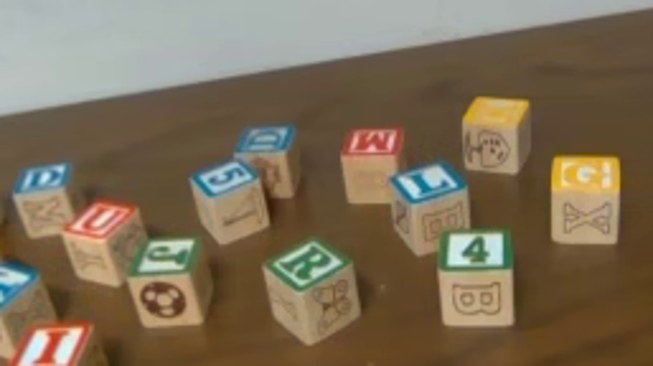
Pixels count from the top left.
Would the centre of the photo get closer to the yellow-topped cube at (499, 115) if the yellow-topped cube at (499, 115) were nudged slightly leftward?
Yes

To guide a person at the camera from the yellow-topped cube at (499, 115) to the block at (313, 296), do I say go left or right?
Left

